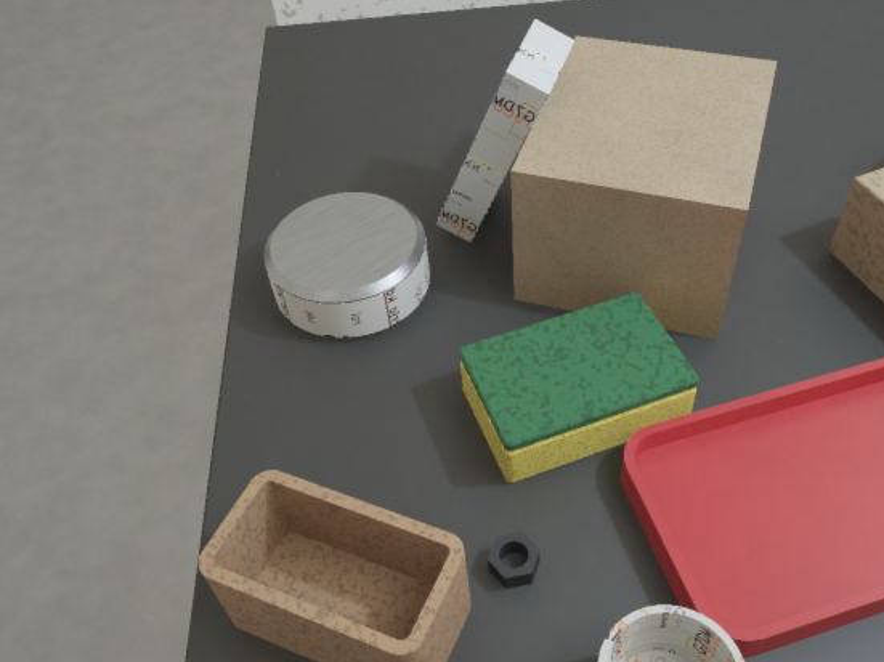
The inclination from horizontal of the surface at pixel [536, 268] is 90 deg.
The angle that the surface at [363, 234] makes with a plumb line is 90 deg.
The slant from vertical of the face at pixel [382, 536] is 0 deg.
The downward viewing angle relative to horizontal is 47 deg.
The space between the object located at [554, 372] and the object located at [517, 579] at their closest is 3.0 centimeters.
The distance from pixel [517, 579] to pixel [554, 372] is 9.4 centimeters.
